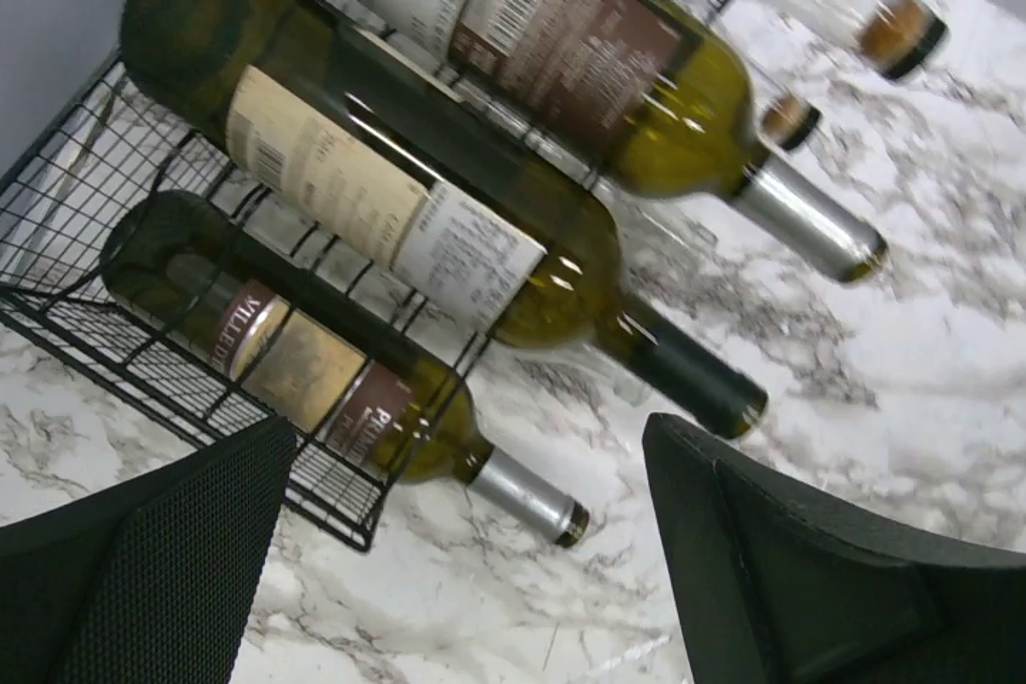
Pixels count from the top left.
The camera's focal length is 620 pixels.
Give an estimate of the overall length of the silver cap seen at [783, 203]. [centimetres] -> 6.9 centimetres.
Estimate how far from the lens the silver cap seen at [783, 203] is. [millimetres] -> 268 millimetres.
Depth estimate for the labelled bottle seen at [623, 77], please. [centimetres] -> 23.9 centimetres.
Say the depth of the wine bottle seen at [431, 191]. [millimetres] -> 223 millimetres.
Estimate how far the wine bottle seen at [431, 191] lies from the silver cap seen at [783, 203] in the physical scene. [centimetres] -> 15.5 centimetres.
